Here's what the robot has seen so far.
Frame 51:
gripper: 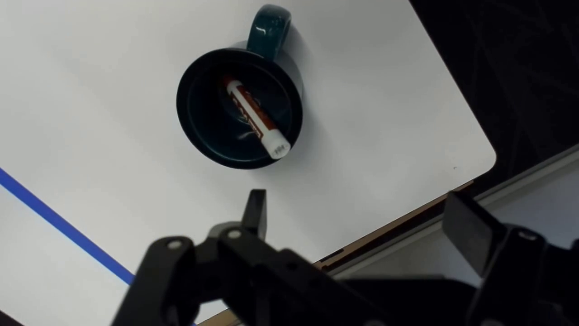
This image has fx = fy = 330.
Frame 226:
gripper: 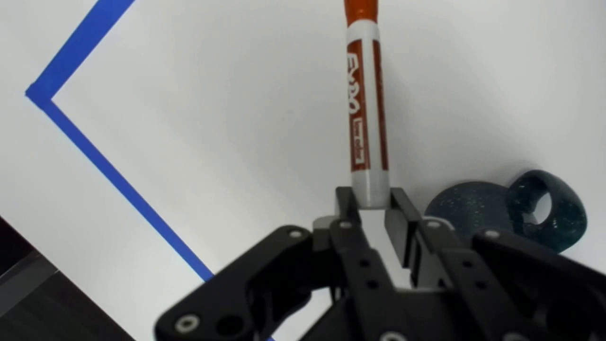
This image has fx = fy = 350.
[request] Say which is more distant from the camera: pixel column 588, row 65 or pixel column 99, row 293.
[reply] pixel column 99, row 293
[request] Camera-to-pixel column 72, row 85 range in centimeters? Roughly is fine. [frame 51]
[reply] around 37 centimetres
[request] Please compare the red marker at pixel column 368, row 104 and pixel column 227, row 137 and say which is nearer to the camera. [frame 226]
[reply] the red marker at pixel column 368, row 104
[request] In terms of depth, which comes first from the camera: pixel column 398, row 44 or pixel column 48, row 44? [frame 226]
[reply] pixel column 398, row 44
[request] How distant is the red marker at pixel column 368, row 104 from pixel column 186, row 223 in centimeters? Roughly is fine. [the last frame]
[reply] around 33 centimetres
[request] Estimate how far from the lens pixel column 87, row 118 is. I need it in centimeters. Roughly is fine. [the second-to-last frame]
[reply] around 38 centimetres
